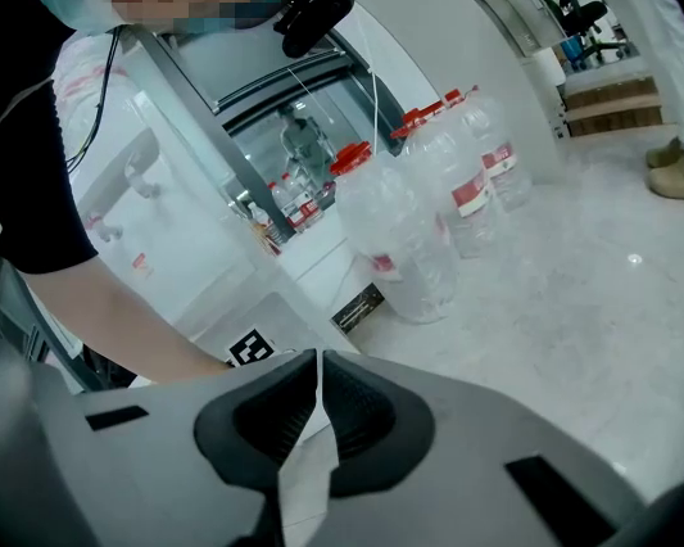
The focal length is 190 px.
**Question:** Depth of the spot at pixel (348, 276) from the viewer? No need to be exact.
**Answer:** Maybe 72 cm.

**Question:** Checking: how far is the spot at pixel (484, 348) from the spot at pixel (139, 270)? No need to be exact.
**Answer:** approx 73 cm

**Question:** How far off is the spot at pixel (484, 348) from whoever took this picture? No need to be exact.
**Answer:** It's roughly 39 cm from the lens.

